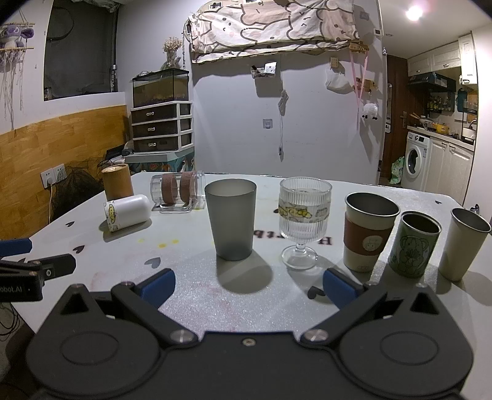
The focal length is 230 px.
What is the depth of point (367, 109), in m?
1.01
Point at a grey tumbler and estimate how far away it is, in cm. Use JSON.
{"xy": [231, 199], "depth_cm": 29.8}
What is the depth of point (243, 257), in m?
0.35
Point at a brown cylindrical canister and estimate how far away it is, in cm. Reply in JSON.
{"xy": [117, 178], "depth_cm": 43.8}
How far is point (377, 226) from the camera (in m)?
0.27
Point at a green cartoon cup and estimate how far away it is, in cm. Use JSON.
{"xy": [412, 247], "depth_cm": 27.0}
